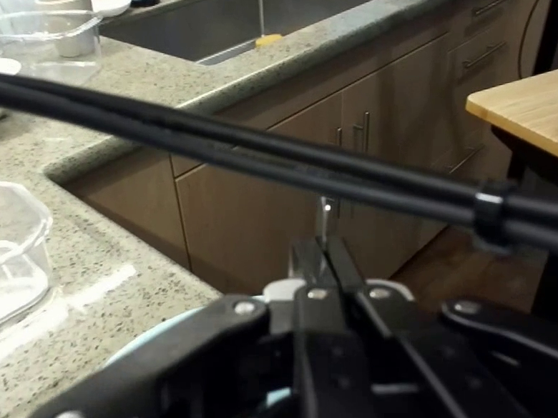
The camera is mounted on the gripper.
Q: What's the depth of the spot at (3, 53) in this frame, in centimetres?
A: ~80.0cm
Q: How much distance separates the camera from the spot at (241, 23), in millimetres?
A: ~1363mm
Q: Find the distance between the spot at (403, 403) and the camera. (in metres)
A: ~0.095m
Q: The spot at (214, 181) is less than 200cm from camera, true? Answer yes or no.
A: yes
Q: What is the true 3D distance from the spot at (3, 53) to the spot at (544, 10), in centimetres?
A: ~129.9cm
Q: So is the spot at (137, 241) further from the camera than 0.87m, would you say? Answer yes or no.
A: no
